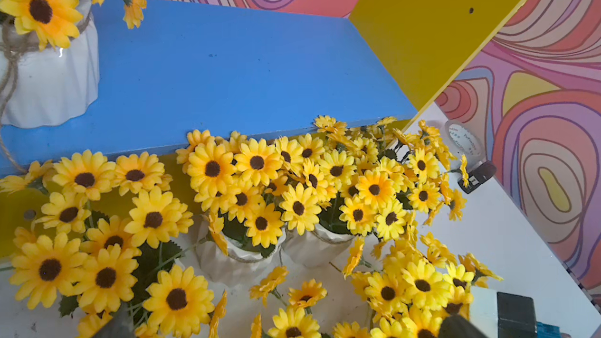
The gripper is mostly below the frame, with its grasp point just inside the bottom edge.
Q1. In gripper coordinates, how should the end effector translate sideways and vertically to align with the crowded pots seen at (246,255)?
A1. left 1.4 inches, then down 5.3 inches

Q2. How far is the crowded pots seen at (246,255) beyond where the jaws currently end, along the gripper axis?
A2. ~6.7 inches

